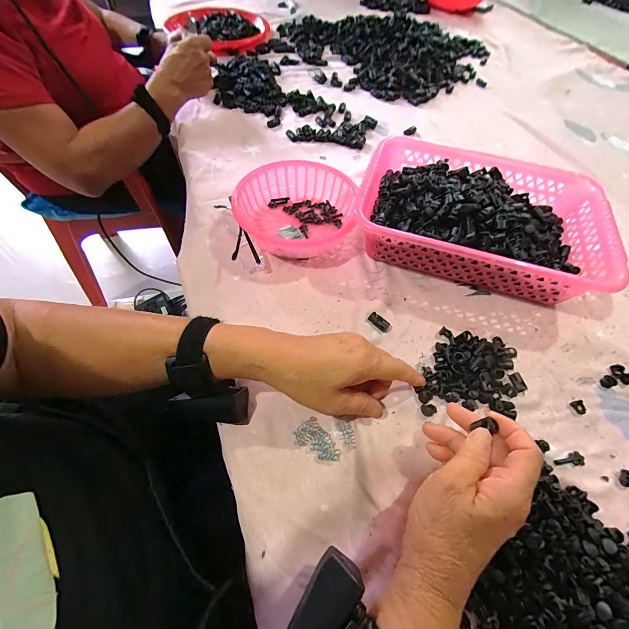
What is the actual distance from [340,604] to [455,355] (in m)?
0.241

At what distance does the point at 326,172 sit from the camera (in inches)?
18.35

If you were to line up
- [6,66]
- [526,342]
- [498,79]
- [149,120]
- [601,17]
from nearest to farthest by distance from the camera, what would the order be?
[526,342]
[6,66]
[149,120]
[498,79]
[601,17]

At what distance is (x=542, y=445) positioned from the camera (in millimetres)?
307

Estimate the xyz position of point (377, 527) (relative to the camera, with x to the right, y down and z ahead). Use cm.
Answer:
(5.2, 17.7, 26.6)

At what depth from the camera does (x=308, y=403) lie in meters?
0.278

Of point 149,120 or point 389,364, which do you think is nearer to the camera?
point 389,364

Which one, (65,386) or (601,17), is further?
(601,17)

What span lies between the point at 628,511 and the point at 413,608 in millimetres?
237

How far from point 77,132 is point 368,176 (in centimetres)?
44.1

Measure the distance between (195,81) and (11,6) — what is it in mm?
245

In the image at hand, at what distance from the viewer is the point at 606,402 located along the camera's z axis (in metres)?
0.342

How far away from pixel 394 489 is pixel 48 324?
0.322 meters

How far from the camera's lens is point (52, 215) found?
66.7 cm

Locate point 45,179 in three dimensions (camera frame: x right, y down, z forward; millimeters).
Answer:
(-471, -236, 560)

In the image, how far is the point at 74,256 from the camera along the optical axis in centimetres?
77.5

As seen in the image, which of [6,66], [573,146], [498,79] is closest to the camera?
[6,66]

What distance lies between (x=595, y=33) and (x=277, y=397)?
154.5 cm

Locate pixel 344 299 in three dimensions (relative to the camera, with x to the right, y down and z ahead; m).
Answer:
(0.038, -0.019, 0.402)

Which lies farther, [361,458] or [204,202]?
[204,202]

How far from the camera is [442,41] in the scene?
0.789 meters

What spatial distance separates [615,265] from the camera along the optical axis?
1.173 ft

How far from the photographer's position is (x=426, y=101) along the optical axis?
0.693m
